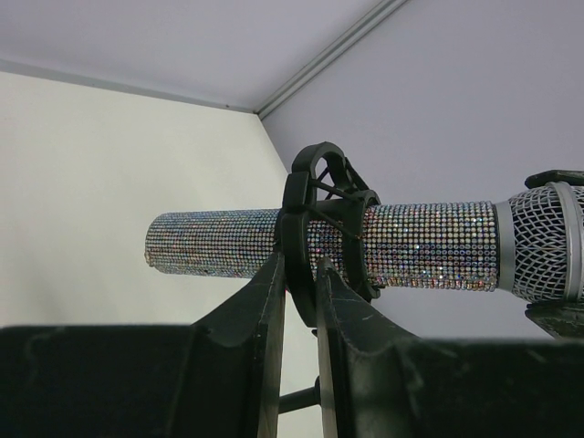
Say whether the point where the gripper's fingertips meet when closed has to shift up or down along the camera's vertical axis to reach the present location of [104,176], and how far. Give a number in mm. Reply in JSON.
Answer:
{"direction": "up", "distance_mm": 78}

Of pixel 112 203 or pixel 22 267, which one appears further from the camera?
pixel 112 203

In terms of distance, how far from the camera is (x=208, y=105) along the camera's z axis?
804 mm

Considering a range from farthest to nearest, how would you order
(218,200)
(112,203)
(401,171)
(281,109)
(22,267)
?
(281,109), (401,171), (218,200), (112,203), (22,267)

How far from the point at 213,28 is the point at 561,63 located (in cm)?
64.4

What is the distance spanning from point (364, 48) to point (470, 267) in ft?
2.67

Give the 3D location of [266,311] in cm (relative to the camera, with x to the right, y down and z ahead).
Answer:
(-0.7, 2.3, 8.8)

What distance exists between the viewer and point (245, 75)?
0.79 m

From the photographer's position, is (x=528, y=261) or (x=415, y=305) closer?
(x=528, y=261)

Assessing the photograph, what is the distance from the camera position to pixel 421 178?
81.9 centimetres

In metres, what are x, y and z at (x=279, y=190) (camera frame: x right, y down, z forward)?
(-0.040, -0.069, 0.841)

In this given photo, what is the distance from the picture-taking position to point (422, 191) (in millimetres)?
822

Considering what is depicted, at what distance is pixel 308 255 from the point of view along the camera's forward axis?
0.15 meters

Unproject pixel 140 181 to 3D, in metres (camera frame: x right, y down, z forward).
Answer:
(-0.234, -0.057, 0.530)

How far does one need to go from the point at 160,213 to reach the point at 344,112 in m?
0.54

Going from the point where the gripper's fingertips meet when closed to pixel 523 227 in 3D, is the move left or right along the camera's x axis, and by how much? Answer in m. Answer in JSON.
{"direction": "right", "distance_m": 0.086}

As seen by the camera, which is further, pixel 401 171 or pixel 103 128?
pixel 401 171

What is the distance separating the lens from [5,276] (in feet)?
1.13

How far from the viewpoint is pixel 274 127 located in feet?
3.23

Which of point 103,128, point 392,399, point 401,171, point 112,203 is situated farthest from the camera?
point 401,171

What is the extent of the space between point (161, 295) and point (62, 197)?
0.17 metres

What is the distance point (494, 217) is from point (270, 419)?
11.5 centimetres

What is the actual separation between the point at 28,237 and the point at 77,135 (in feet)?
0.56

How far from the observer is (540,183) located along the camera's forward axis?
0.15m

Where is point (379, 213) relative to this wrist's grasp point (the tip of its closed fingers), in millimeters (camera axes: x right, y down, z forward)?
(37, -22, 16)

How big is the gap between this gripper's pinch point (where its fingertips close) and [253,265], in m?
0.04

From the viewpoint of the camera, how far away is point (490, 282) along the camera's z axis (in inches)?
5.66
